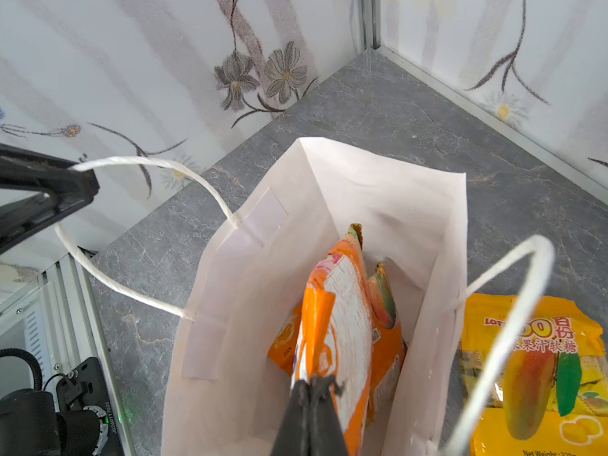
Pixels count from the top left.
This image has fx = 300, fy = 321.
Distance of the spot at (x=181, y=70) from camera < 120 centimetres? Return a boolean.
True
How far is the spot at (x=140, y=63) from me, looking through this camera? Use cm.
44.5 centimetres.
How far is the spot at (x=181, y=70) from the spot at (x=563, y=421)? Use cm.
63.4 centimetres.
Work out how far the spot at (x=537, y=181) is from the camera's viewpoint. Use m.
0.430 metres.
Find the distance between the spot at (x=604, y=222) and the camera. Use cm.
38.9 centimetres.
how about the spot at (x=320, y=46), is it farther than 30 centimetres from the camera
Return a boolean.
True
